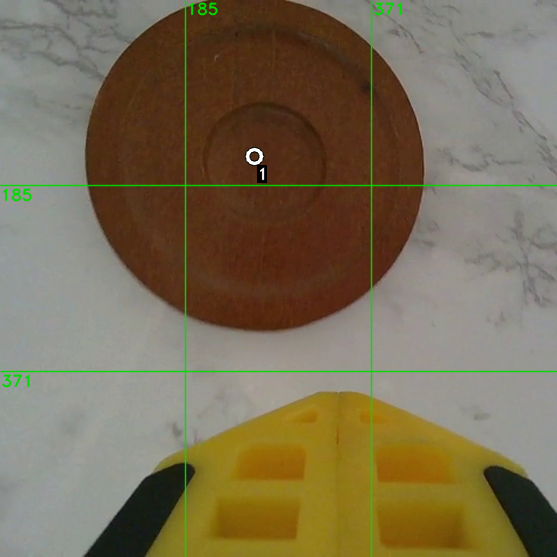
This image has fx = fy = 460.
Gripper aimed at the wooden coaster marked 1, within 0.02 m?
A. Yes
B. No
B. No
